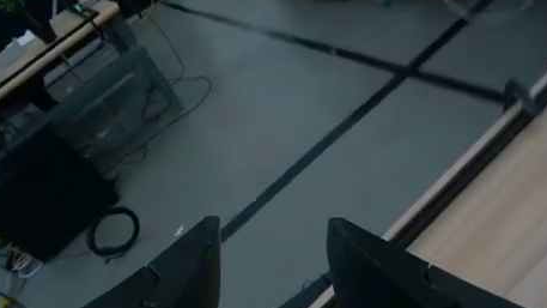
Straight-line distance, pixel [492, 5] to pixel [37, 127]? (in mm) 2730 mm
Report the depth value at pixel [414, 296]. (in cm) 6.5 cm
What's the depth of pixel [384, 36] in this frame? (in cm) 257.4 cm
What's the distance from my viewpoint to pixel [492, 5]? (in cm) 240.2 cm
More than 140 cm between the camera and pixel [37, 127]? yep
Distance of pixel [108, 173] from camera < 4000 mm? yep
